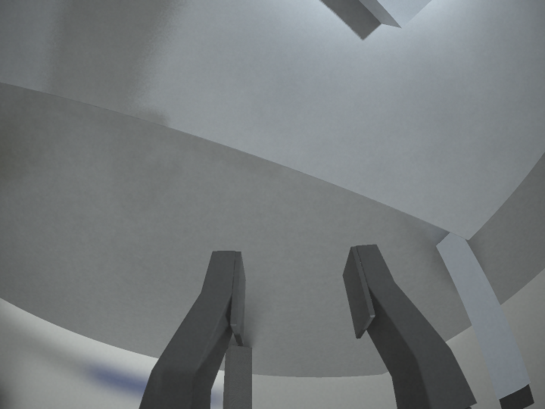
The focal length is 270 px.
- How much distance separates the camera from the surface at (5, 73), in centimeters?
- approximately 14.5 centimeters
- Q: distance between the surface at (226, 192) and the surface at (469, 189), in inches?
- approximately 49.5 inches
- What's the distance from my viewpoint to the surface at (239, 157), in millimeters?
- approximately 1286 millimeters
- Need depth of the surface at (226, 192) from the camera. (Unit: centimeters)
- approximately 141.9 centimeters
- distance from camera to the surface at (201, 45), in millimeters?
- approximately 163 millimeters
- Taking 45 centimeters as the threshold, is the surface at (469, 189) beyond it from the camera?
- no
